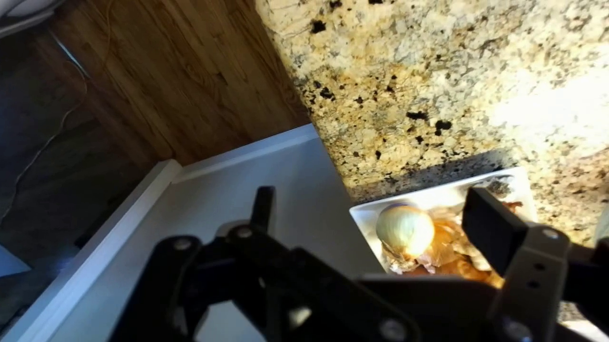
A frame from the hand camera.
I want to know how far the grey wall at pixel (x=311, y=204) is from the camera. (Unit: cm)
Approximately 115.3 centimeters.
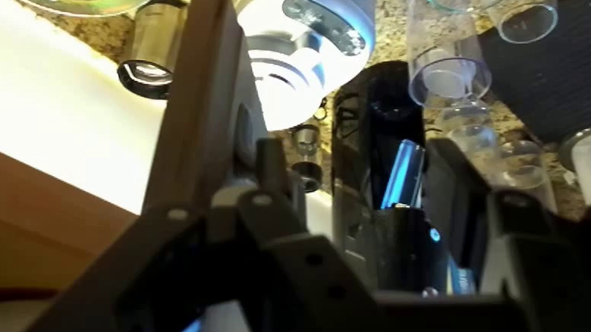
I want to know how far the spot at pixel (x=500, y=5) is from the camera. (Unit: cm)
Approximately 78.5 centimeters.
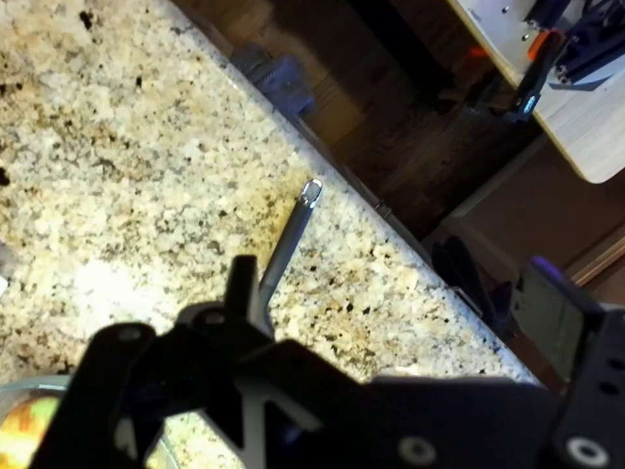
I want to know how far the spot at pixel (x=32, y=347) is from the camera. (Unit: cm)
Approximately 59.5 centimeters.
